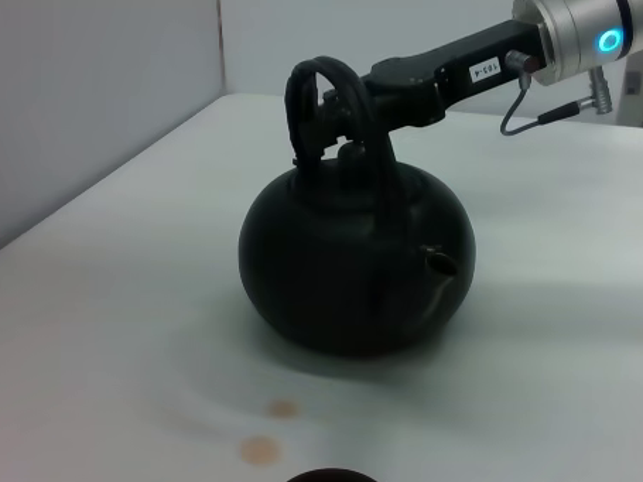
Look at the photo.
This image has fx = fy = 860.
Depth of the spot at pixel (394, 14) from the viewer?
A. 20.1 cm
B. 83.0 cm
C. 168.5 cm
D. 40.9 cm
B.
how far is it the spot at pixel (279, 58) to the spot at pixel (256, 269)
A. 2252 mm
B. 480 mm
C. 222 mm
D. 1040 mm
B.
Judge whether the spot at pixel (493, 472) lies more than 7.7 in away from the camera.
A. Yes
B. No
A.
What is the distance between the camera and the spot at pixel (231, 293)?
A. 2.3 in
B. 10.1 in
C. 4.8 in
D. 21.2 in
D.
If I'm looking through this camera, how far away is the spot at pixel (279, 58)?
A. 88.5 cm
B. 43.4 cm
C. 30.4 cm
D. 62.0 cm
A.
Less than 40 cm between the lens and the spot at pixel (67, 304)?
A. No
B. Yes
A.
